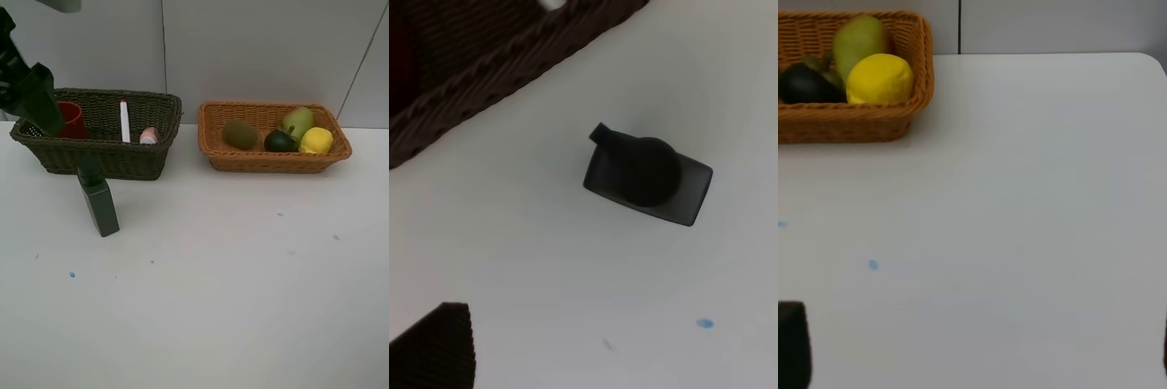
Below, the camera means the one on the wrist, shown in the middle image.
(1) Determine the displacement, expressed in the gripper frame, that brings the fingertips to the green bottle at (646, 172). I need it in mm. Number only. Positive means left and up and forward.
Solution: (-10, +6, +90)
